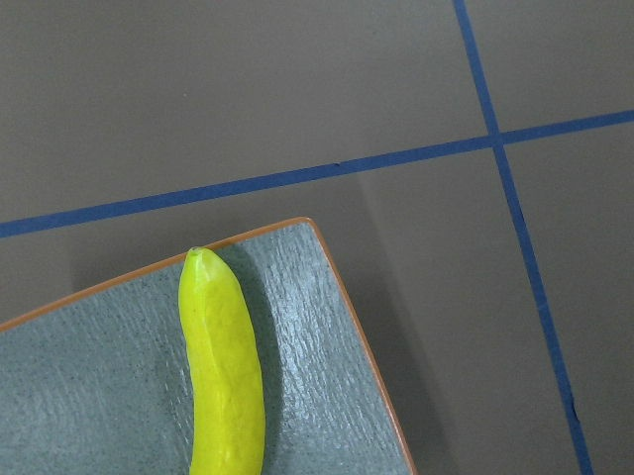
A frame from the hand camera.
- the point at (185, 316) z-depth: 10 inches
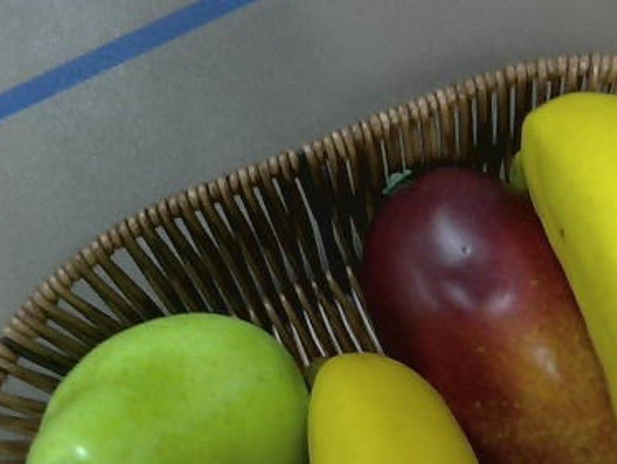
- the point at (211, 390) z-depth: 7 inches
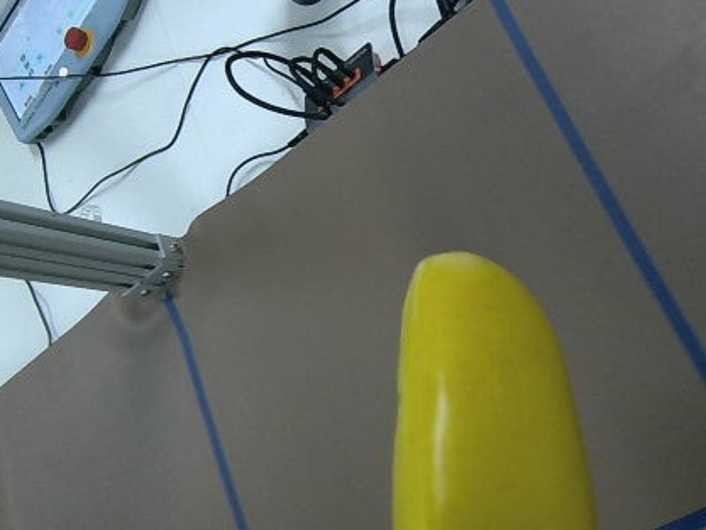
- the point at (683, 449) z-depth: 18 inches
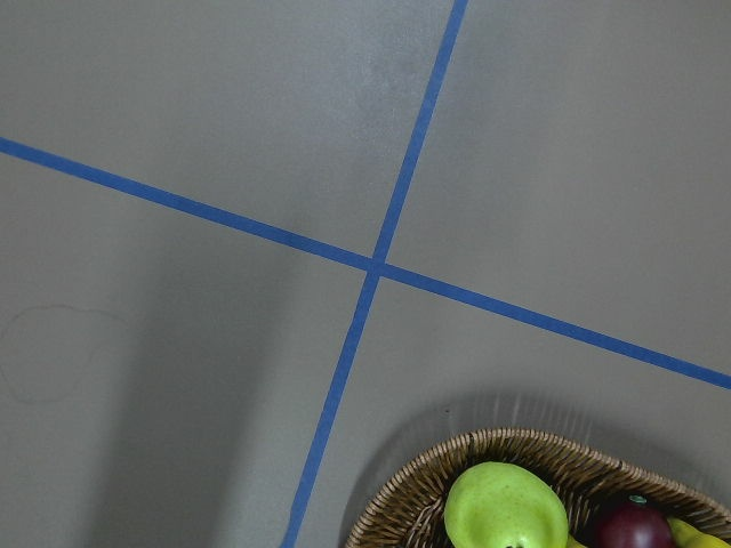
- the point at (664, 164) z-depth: 16 inches
